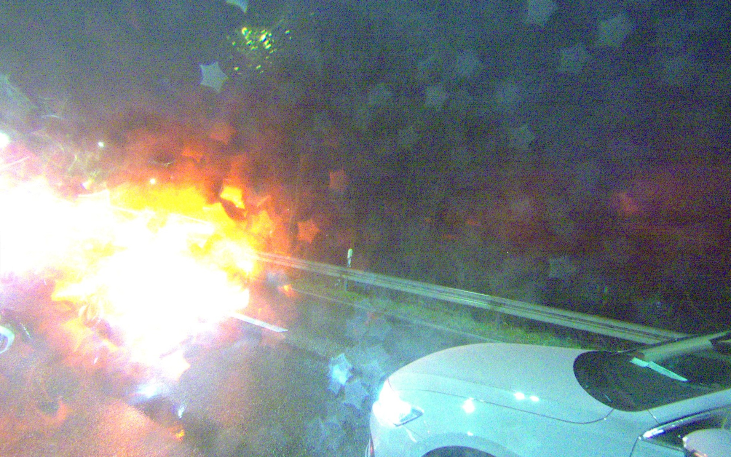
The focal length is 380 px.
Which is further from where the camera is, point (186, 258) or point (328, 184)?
point (328, 184)

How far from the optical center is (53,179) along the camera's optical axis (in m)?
41.8

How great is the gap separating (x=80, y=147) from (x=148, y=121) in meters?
5.78

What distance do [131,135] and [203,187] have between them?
17878 mm

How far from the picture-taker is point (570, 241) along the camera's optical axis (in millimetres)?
24241

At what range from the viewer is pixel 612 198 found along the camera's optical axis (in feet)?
43.9

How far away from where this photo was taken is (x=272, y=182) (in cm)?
1668

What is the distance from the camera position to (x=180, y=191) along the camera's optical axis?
22.8 metres

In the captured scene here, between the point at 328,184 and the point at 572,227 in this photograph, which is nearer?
the point at 328,184

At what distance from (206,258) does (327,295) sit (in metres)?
5.27

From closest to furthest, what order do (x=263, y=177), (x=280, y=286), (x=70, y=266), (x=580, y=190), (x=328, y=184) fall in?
(x=70, y=266), (x=280, y=286), (x=328, y=184), (x=263, y=177), (x=580, y=190)

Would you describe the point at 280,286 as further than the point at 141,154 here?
No

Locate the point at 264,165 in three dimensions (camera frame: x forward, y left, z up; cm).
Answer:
(1745, 477, 329)

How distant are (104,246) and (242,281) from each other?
5.46ft

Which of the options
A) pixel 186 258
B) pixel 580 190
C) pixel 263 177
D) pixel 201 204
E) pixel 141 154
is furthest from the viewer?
pixel 141 154

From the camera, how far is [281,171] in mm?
19614

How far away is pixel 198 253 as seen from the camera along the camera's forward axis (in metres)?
4.60

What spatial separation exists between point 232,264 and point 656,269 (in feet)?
44.6

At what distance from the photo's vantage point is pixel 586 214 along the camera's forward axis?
2328 cm

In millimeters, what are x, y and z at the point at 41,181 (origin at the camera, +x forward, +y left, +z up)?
(41153, 35684, 6072)

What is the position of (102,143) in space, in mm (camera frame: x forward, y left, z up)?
(34468, 24281, 8416)

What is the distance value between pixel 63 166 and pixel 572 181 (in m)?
50.8

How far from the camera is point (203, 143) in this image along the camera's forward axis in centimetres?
3719
